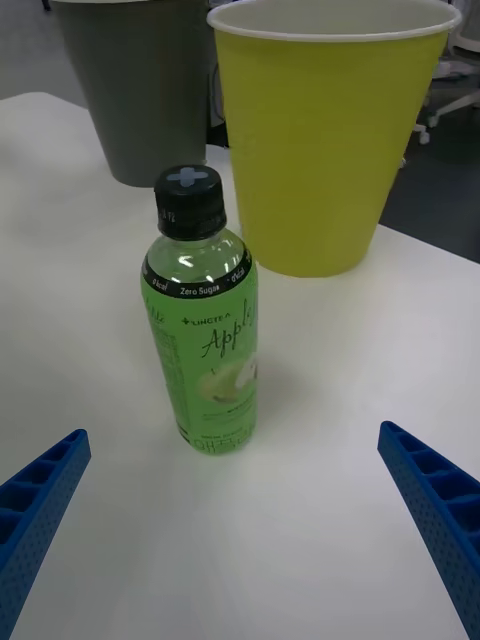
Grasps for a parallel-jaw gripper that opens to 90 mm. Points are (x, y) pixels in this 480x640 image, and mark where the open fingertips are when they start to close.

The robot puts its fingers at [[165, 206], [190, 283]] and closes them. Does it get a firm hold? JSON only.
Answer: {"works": true}

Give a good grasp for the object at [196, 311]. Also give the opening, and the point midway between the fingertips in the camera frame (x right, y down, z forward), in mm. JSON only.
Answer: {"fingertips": [[141, 223], [259, 239]], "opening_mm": 62, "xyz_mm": [-18, -45, 193]}

